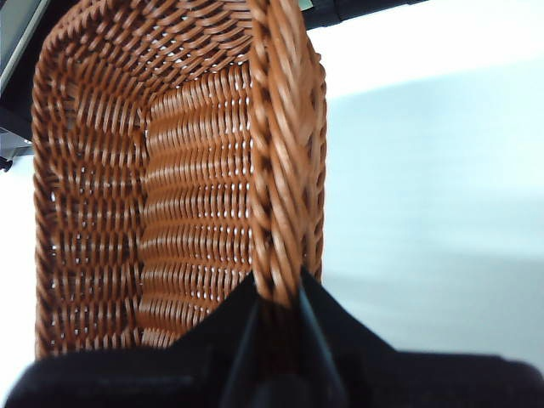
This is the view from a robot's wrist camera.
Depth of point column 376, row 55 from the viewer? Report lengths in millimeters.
392 mm
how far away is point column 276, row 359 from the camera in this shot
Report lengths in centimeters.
10.9 cm
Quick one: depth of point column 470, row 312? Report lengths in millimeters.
255 mm
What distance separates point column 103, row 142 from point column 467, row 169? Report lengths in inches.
10.4 in
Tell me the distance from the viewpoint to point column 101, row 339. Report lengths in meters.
0.242 m
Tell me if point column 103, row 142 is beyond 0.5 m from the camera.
No
